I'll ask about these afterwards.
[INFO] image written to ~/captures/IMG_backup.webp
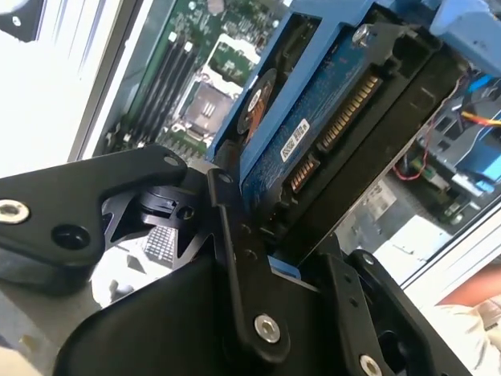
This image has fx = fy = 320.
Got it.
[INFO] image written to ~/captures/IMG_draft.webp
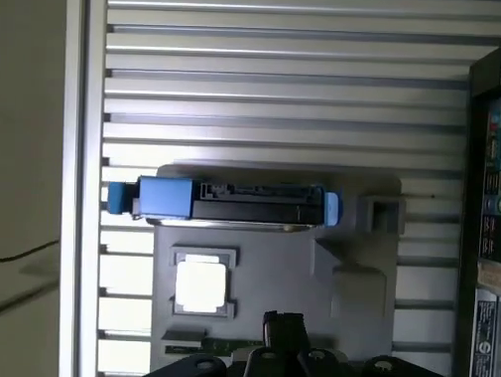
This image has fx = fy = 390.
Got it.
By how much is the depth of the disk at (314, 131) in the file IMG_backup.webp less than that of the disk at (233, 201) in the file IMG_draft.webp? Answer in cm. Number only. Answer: 10.2
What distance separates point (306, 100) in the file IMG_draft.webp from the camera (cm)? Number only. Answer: 35.2
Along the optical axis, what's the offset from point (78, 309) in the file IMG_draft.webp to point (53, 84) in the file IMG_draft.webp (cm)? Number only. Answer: 81.4
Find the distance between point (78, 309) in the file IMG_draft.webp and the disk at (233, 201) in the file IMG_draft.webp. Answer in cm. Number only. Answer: 24.5
